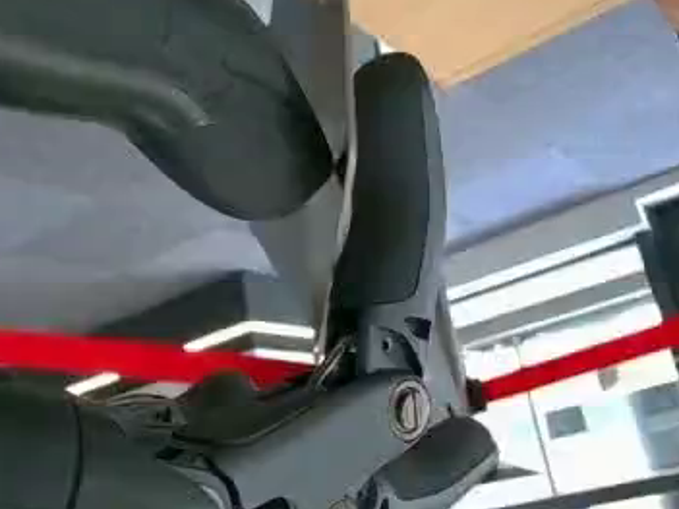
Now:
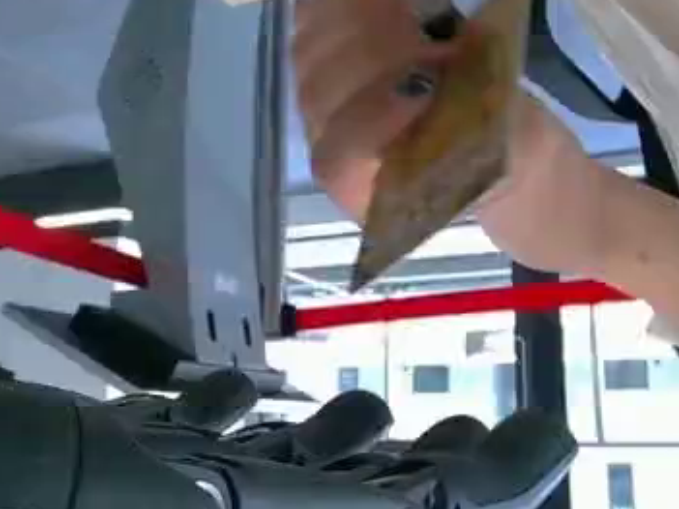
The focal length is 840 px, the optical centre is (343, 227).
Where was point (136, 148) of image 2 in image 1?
[300, 256]
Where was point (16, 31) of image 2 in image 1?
[130, 175]
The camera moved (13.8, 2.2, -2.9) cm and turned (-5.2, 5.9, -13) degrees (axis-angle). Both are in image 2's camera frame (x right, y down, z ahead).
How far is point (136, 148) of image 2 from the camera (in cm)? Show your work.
Match in image 1: (300, 256)
Lens distortion: small
Without the rotation = (300, 256) rotated by (5.2, -5.9, 13) degrees = (216, 160)
Shift in x = 216 - 136 = 80 px
Pixels from centre = 216 - 343 = -127 px
Depth = (focal length · move right - pixels from centre · move ahead) / shift = (840 · 13.8 - (-127) · (-2.9)) / 80 = (11592 - 368.3) / 80 = 11223.7 / 80 = 140.3 cm
